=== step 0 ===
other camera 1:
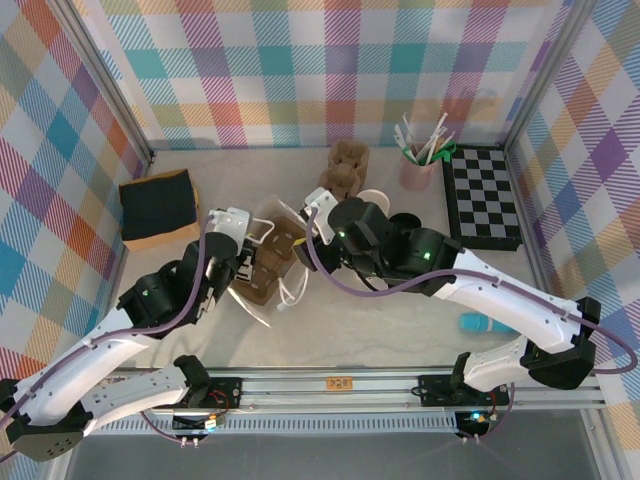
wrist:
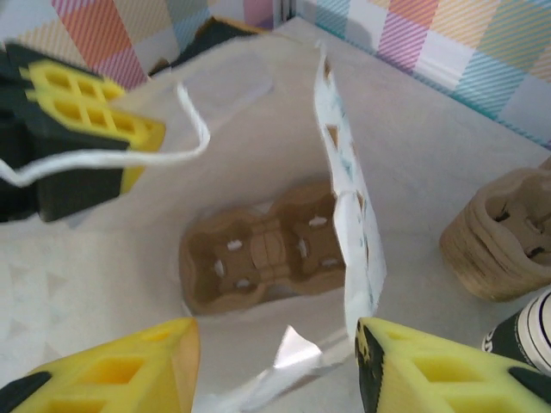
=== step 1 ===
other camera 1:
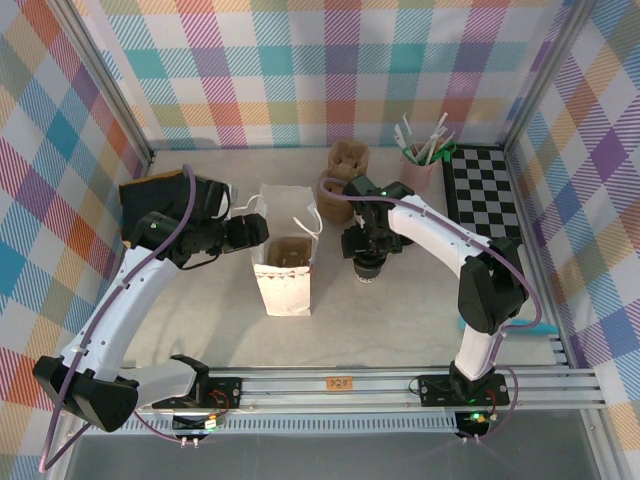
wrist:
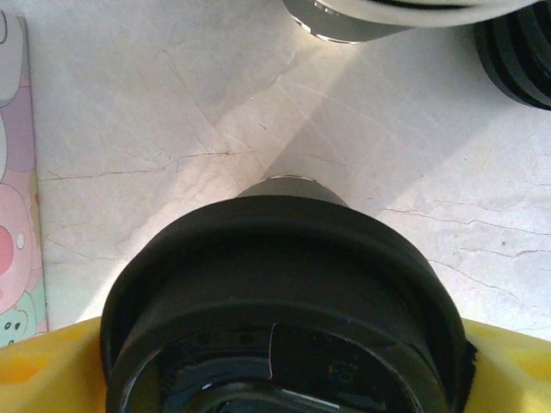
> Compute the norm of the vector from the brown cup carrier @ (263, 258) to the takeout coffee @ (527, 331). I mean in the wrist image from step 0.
My estimate is 26.9 cm.
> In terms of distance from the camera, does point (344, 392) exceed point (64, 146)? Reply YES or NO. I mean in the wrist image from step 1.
NO
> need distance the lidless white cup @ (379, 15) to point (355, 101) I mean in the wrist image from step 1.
I'd say 10.9 cm.
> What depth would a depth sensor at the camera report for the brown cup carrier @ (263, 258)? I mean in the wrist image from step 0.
Roughly 41.2 cm from the viewpoint.
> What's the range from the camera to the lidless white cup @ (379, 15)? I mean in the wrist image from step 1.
The lidless white cup @ (379, 15) sits about 6.3 cm away.
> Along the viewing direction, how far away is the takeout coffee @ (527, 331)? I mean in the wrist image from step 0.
Roughly 30.1 cm.
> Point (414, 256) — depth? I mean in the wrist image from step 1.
The camera is 7.0 cm from point (414, 256).
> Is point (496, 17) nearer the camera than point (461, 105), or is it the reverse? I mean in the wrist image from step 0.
point (496, 17)
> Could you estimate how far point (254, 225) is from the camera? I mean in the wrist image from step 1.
It's about 6.6 cm away.
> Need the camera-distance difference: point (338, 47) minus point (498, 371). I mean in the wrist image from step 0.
63.9 cm behind.
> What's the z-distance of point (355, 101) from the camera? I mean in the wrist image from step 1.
Estimated at 16.8 cm.
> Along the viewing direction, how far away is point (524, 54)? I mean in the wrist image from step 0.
About 50.8 cm from the camera.
